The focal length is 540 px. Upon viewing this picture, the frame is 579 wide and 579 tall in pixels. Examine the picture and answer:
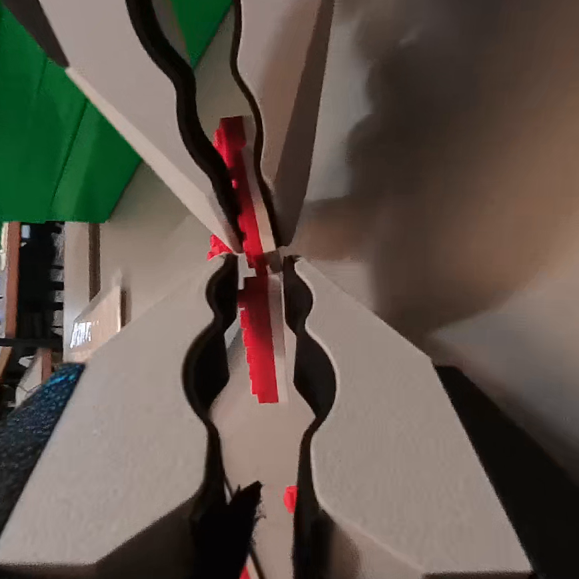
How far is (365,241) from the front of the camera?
167mm

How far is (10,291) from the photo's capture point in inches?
63.25

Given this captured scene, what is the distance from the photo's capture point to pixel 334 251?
0.591ft

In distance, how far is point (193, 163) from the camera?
0.135m

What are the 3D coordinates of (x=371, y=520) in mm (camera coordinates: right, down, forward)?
(10, 30, 68)

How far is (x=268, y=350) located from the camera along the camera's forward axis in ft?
0.475

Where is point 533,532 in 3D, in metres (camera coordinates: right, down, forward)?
(0.030, 0.031, 0.069)

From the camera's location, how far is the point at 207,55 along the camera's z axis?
29.3cm

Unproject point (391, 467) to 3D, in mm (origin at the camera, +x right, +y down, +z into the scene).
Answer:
(14, 26, 76)

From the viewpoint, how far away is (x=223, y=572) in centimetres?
20.1

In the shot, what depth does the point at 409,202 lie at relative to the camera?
0.501ft

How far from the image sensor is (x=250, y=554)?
20.6 centimetres
